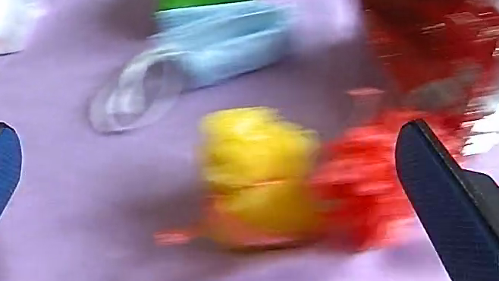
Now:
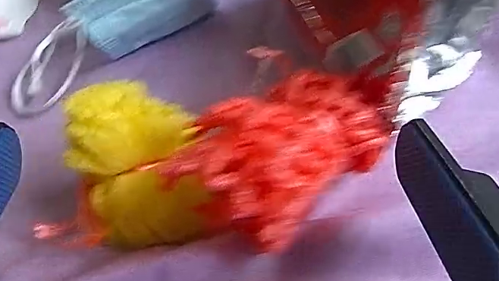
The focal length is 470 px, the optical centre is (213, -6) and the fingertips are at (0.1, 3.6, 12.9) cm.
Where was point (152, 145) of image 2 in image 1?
[284, 163]
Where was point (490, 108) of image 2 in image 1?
out of view
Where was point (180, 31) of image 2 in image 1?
[267, 67]
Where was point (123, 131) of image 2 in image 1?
[262, 150]
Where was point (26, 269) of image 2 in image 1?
[149, 272]
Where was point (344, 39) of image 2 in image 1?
[425, 84]
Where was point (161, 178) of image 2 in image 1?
[286, 192]
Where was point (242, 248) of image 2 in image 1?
[351, 252]
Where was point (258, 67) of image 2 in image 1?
[355, 103]
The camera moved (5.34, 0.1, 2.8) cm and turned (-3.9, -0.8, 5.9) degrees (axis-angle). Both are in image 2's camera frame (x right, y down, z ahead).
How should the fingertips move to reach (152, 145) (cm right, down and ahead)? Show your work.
Same point in image 1: (284, 163)
Lens distortion: small
Corrected for the turn = (284, 163) rotated by (3.9, 0.8, -5.9) degrees = (304, 120)
Disparity in x = 304 - 152 = 152 px
Pixels from centre = 304 - 213 = 91 px
Depth = (focal length · move right - pixels from centre · move ahead) / disparity = (470 · 5.34 - 91 · 2.8) / 152 = (2509.8 - 254.8) / 152 = 2255 / 152 = 14.8 cm
Right of the camera ≈ -2.0 cm
Down from the camera ≈ 5.0 cm
Offset = (right, down, depth) - fingertips = (-2.0, 5.0, 14.8) - (0.1, 3.6, 12.9) = (-2.1, 1.4, 1.9) cm
Is that point where the fingertips would close? no
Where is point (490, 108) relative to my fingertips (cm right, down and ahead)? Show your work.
Same point in image 1: out of view, so can't triangulate
Depth by eye ≈ 14.2 cm
Right of the camera ≈ 9.8 cm
Down from the camera ≈ 4.0 cm
Offset = (right, down, depth) - fingertips = (9.8, 4.0, 14.2) - (0.1, 3.6, 12.9) = (9.7, 0.4, 1.3) cm
Is that point where the fingertips would close? no
